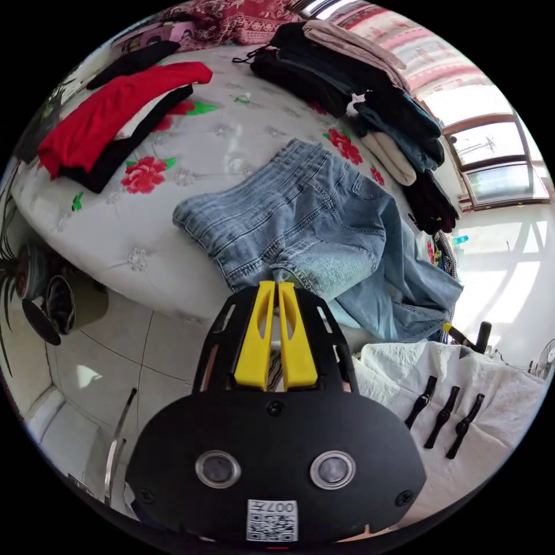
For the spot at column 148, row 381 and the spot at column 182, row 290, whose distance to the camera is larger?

spot at column 148, row 381

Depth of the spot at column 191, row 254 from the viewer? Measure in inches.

7.6

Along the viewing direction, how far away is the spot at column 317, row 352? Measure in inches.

2.8

